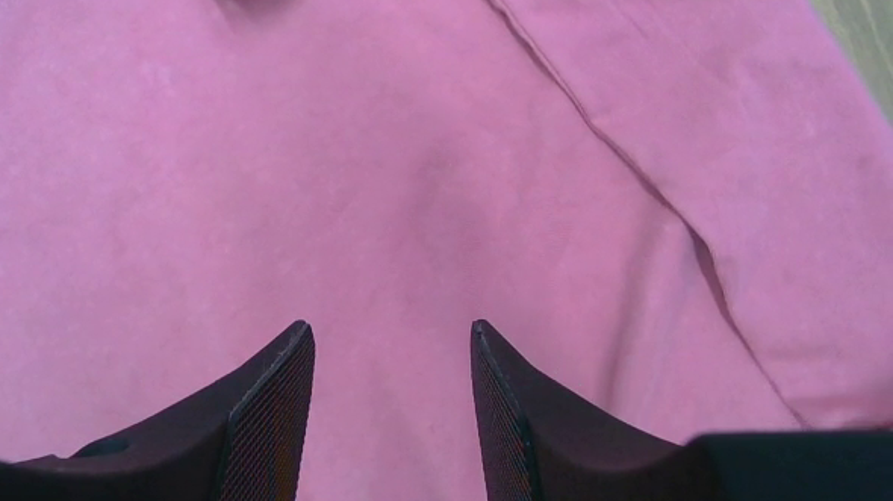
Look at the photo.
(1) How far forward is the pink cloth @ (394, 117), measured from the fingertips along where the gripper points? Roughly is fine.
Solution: 120 millimetres
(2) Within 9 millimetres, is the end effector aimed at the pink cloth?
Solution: no
